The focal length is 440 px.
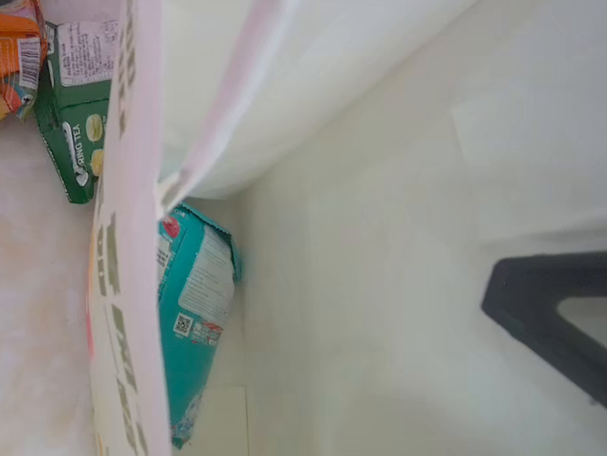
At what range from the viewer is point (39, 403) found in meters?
0.263

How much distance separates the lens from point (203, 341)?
284 millimetres

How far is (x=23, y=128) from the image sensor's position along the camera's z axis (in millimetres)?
288

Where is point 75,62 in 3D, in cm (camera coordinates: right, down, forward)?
(-15.6, -11.0, 28.5)

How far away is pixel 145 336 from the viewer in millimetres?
76

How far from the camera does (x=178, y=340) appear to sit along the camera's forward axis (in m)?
0.267

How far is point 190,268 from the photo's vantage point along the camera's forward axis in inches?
10.94

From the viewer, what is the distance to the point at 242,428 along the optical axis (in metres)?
0.327

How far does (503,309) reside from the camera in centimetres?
13.8

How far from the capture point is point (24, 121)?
270 millimetres

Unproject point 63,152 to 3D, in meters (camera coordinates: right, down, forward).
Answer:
(-0.158, -0.049, 0.269)

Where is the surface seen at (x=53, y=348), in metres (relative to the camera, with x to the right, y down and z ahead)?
(-0.173, 0.080, 0.274)
